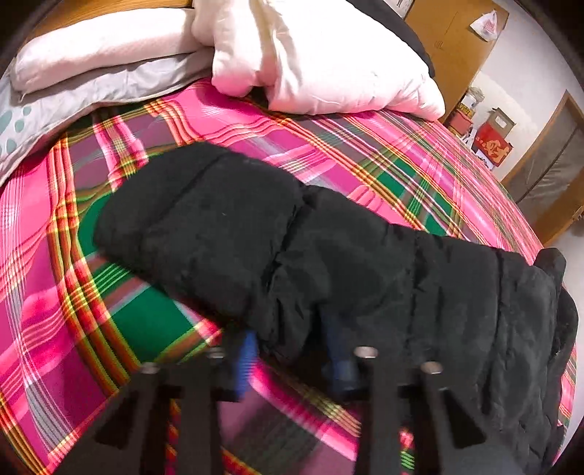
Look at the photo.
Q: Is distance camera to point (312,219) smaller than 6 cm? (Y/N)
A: N.
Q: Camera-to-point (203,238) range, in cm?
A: 9.8
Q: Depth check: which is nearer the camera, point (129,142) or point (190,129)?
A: point (129,142)
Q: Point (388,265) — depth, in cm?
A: 12.2
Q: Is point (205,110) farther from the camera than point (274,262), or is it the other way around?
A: point (205,110)
